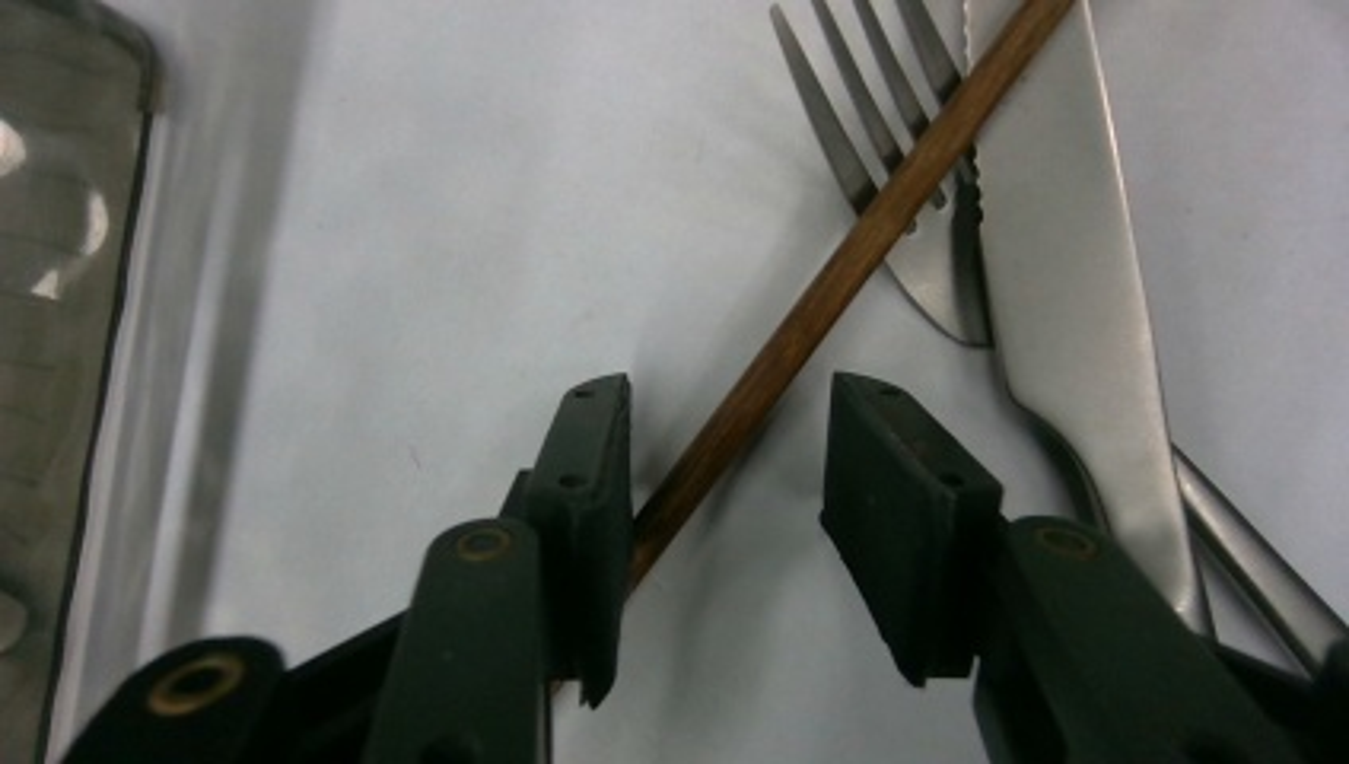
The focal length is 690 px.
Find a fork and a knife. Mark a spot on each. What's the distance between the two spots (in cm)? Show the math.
Fork: at (940, 288), depth ≈ 10.7 cm
Knife: at (1064, 240), depth ≈ 10.0 cm
Gap across the image ≈ 1.7 cm
Depth gap = 10.7 − 10.0 = 0.7 cm
Straight-line distance = √(gap across the image² + depth gap²) = √(1.7² + 0.7²) = 1.8 cm
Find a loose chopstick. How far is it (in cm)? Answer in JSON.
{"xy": [828, 288], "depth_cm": 10.5}
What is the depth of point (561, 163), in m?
0.112
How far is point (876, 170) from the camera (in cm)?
10.7
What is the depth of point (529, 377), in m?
0.114
